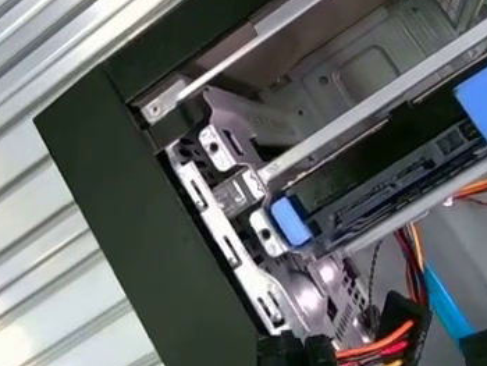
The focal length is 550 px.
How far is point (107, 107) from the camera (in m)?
0.194
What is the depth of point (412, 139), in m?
0.186
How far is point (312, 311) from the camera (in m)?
0.207
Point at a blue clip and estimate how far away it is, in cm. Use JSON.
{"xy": [290, 221], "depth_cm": 18.7}
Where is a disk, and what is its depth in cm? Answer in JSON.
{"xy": [426, 164], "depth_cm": 18.6}
